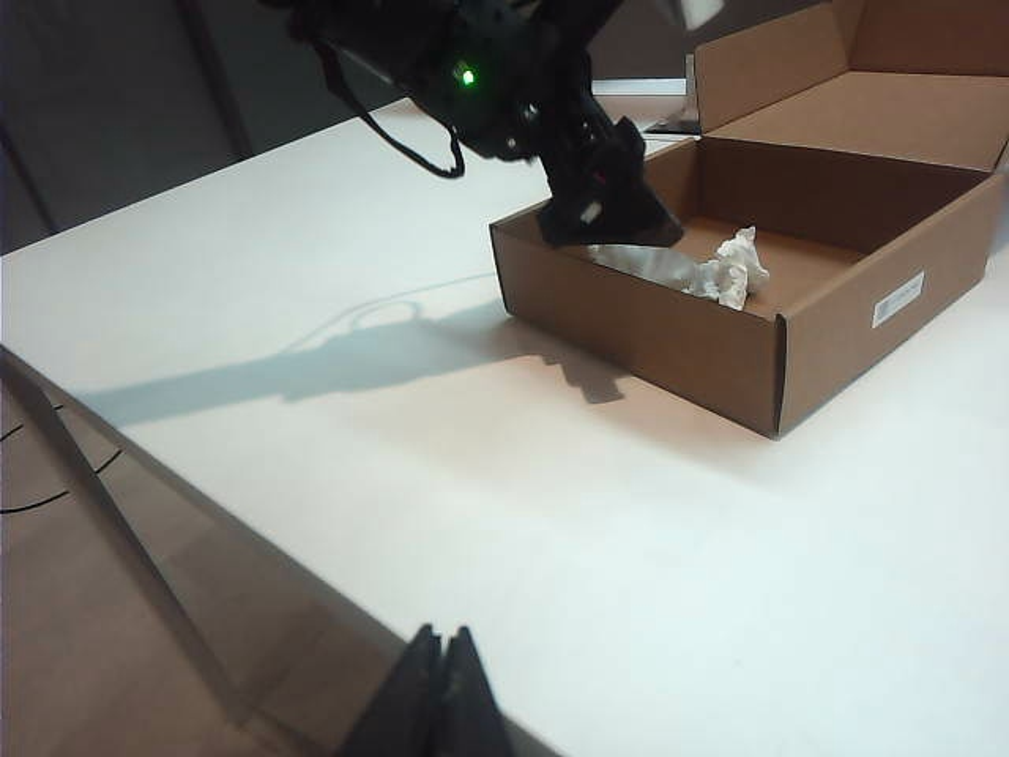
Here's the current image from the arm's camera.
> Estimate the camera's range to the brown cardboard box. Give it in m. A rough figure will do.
0.44 m.
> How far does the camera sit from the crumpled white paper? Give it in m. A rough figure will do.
0.41 m.
